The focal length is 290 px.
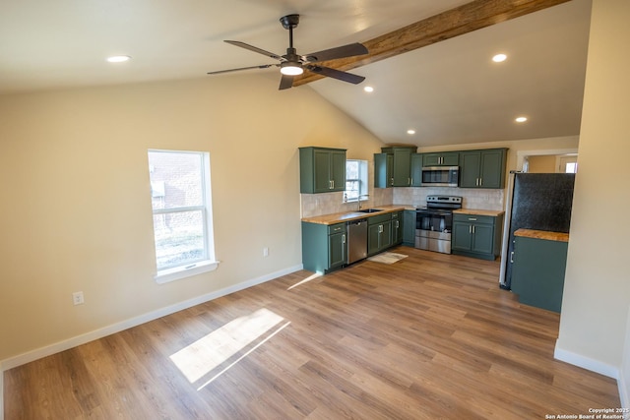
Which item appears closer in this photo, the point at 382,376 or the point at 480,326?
the point at 382,376

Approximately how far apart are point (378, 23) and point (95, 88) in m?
2.74

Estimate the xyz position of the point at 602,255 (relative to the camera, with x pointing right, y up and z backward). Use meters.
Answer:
(2.26, -0.36, -2.30)

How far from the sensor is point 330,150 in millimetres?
4969

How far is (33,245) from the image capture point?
258 centimetres

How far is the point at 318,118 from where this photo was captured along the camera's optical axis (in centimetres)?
518

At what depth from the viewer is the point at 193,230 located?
3.79 meters

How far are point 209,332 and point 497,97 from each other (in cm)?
490

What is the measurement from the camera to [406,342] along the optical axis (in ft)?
9.41

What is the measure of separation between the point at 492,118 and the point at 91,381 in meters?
6.14

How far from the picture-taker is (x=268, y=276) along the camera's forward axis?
4559 mm

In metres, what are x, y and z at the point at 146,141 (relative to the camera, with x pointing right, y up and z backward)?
(-1.83, 0.75, -3.17)

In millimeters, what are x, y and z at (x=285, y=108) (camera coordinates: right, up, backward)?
(-457, 1594, -4598)

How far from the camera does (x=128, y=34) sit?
1.72 meters

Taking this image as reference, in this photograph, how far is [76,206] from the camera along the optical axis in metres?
2.77

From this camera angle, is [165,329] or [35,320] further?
[165,329]

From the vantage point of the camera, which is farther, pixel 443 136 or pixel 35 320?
pixel 443 136

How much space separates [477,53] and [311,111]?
2.55m

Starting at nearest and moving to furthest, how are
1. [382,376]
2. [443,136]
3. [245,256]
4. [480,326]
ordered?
1. [382,376]
2. [480,326]
3. [245,256]
4. [443,136]

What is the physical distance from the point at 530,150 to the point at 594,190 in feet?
12.4

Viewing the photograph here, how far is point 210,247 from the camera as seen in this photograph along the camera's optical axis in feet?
12.8

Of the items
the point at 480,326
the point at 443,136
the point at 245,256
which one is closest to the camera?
the point at 480,326

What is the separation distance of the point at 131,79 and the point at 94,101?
1.35ft
